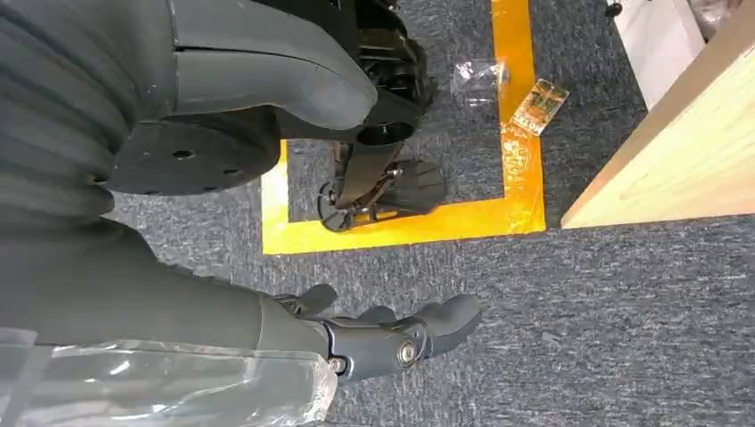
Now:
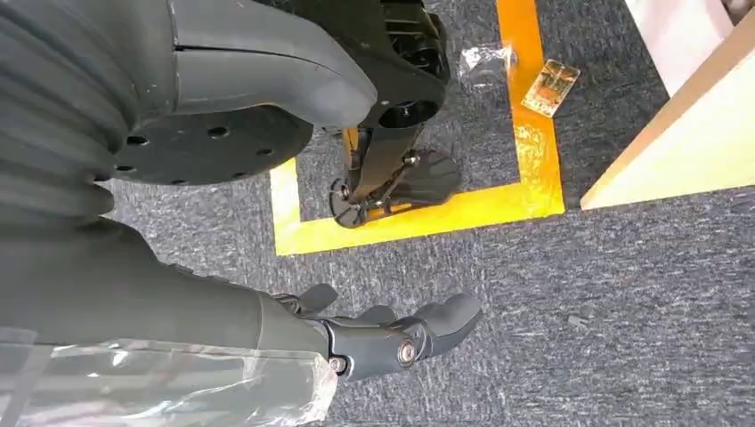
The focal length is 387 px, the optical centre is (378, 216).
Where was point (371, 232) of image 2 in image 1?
[356, 237]
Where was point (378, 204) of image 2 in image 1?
[364, 210]
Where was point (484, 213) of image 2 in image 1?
[468, 226]
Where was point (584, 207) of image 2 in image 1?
[564, 226]
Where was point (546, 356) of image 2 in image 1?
[518, 370]
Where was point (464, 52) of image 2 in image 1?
[458, 65]
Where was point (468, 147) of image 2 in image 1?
[456, 159]
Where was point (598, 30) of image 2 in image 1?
[589, 53]
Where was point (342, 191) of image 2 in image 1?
[329, 196]
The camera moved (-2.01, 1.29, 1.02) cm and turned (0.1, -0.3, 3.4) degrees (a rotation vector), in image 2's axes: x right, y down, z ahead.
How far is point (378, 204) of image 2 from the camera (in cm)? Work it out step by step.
Same point in image 1: (364, 210)
Lens distortion: small
Without the rotation = (364, 210) rotated by (-0.1, 0.3, -3.4) degrees = (366, 211)
Disparity in x = 366 − 378 = -12 px
Pixels from centre = 366 − 378 = -12 px
Depth = (focal length × move right − pixels from centre × move ahead) ÷ disparity = (387 × (-2.01) − (-12) × 1.02) ÷ (-12) = (-777.87 − (-12.24)) ÷ (-12) = -765.63 ÷ (-12) = 63.8 cm
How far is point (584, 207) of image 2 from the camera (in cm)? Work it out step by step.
Same point in image 1: (564, 226)
Lens distortion: small
Without the rotation = (564, 226) rotated by (-0.1, 0.3, -3.4) degrees = (567, 216)
Disparity in x = 567 − 584 = -17 px
Pixels from centre = 567 − 378 = 189 px
Depth = (focal length × move right − pixels from centre × move ahead) ÷ disparity = (387 × (-2.01) − 189 × 1.02) ÷ (-17) = (-777.87 − 192.78) ÷ (-17) = -970.65 ÷ (-17) = 57.1 cm
